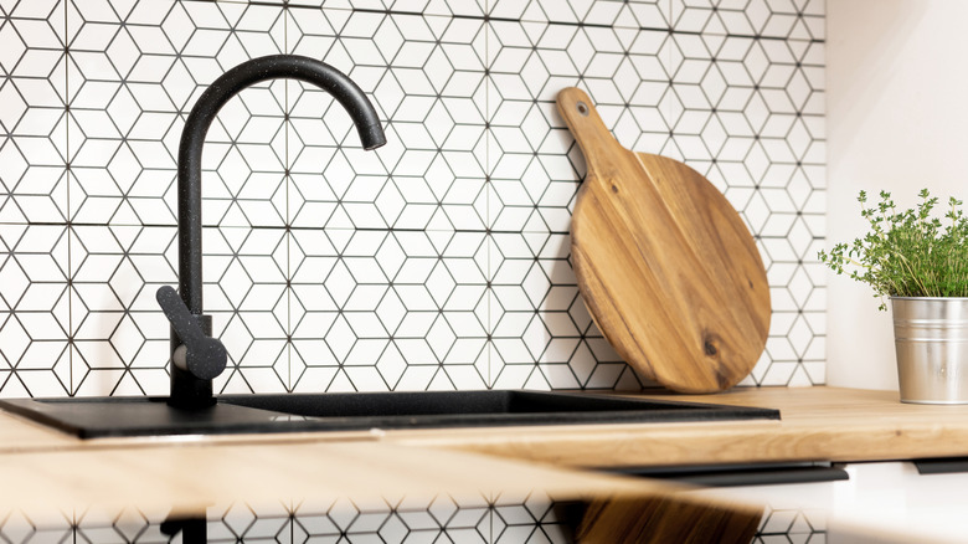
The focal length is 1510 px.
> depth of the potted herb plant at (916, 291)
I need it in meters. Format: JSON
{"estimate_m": 1.59}
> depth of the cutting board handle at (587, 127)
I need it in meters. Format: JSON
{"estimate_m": 1.77}
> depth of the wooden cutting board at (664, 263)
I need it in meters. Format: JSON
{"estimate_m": 1.74}
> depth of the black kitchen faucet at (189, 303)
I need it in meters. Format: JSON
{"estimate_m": 1.50}
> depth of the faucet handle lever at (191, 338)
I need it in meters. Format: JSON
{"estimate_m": 1.45}
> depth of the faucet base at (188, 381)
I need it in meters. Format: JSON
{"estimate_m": 1.48}
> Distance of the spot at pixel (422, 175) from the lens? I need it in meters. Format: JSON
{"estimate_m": 1.74}
